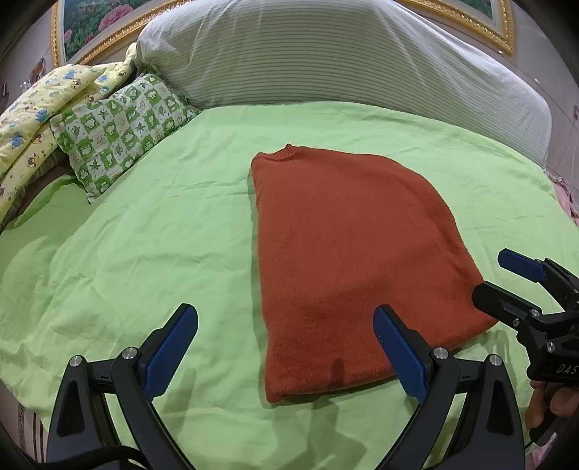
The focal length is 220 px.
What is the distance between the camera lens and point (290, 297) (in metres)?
0.159

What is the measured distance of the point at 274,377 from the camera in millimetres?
127

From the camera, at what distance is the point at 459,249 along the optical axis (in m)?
0.172

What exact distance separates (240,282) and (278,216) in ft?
0.243

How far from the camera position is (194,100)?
449 mm

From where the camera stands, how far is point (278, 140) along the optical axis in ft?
1.225

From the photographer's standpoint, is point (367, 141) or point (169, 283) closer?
point (169, 283)

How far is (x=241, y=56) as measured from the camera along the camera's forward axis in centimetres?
39.4

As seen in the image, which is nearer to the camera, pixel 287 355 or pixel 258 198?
pixel 287 355

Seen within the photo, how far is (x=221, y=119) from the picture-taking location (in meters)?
0.436

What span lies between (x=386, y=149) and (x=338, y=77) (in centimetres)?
23.8

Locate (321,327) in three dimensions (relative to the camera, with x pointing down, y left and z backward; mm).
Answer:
(59, -25, -146)

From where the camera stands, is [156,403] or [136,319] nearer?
[156,403]

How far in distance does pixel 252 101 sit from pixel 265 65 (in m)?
0.105

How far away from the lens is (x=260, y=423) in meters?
0.122

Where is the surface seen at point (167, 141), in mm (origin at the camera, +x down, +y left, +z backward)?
(-229, 268, -411)

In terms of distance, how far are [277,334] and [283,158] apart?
24.0 centimetres
